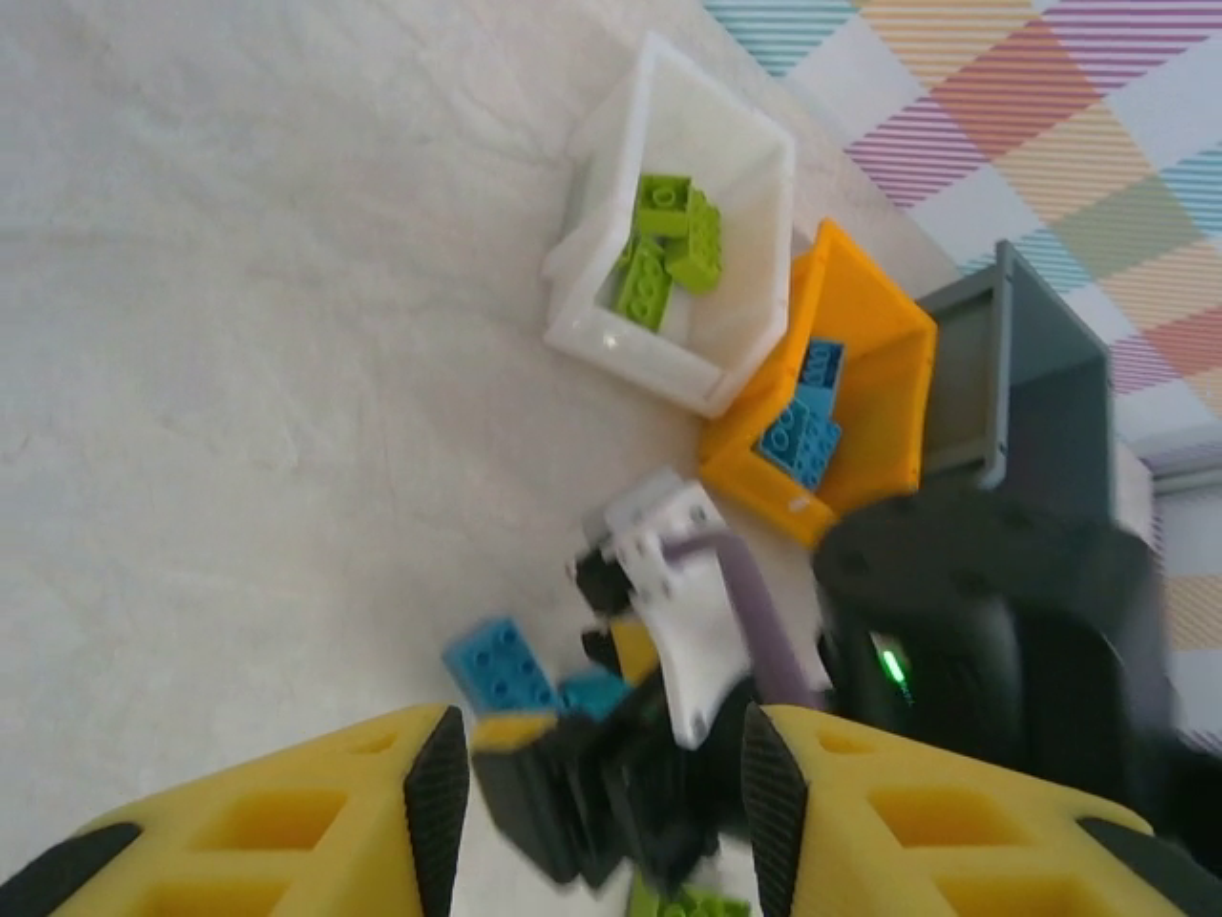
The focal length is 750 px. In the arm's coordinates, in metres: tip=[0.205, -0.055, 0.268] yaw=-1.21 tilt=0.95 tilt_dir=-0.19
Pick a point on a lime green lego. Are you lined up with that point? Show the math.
Lime green lego: at (642, 297)
Spot straight below the gripper: (218, 716)
Gap right in the image ≈ 0.197 m
Gap up in the image ≈ 0.234 m
Image right, in the arm's axes = (cos(yaw), sin(yaw)) = (cos(-1.21), sin(-1.21)) = (0.353, -0.936)
Image up, in the arm's axes = (-sin(yaw), cos(yaw)) = (0.936, 0.353)
Move = gap right × image right + gap up × image up = 0.197 × (0.353, -0.936) + 0.234 × (0.936, 0.353) = (0.289, -0.102) m
Target = tip + move = (0.205, -0.055) + (0.289, -0.102) = (0.494, -0.157) m
Length of the move = √(0.289² + (-0.102)²) = 0.306 m
Lined up (within 0.02 m)? 0.306 ≥ 0.02, so no
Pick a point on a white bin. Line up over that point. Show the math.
White bin: at (669, 119)
Spot straight below the gripper: (218, 716)
Gap right in the image ≈ 0.194 m
Gap up in the image ≈ 0.339 m
Image right, in the arm's axes = (cos(yaw), sin(yaw)) = (cos(-1.21), sin(-1.21)) = (0.353, -0.936)
Image up, in the arm's axes = (-sin(yaw), cos(yaw)) = (0.936, 0.353)
Move = gap right × image right + gap up × image up = 0.194 × (0.353, -0.936) + 0.339 × (0.936, 0.353) = (0.386, -0.062) m
Target = tip + move = (0.205, -0.055) + (0.386, -0.062) = (0.591, -0.117) m
Length of the move = √(0.386² + (-0.062)²) = 0.391 m
Lined up to begin with (within 0.02 m)? 0.391 ≥ 0.02, so no
